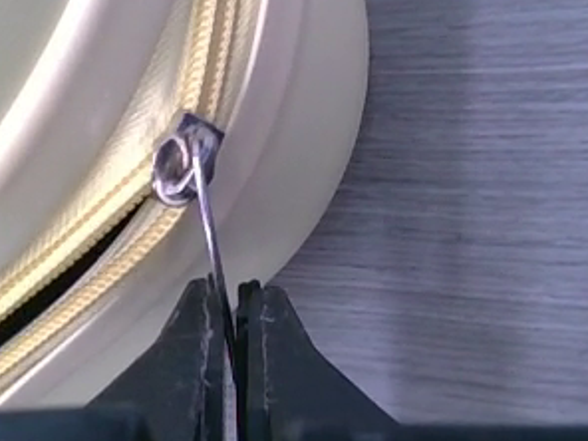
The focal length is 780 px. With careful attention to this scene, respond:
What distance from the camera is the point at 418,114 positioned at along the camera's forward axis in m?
0.234

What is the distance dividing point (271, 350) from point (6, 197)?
44 millimetres

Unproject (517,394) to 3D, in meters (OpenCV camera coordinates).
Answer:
(0.059, 0.046, 0.210)

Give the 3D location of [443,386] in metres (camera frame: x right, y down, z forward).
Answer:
(0.041, 0.046, 0.218)

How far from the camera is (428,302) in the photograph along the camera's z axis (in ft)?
0.734

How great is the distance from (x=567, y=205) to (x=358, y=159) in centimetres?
6.1

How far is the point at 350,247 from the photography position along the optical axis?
0.771 ft

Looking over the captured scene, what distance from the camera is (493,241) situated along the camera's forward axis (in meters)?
0.219

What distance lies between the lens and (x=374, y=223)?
234 millimetres

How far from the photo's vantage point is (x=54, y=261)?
0.123 metres

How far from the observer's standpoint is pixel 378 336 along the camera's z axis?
22.8 centimetres

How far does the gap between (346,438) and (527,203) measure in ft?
0.618

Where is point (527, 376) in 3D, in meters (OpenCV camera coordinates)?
(0.062, 0.041, 0.210)

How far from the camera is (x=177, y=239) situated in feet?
0.423

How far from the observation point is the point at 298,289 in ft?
0.782

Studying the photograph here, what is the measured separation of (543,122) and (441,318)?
0.062m

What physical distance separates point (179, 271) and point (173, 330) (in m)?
0.023
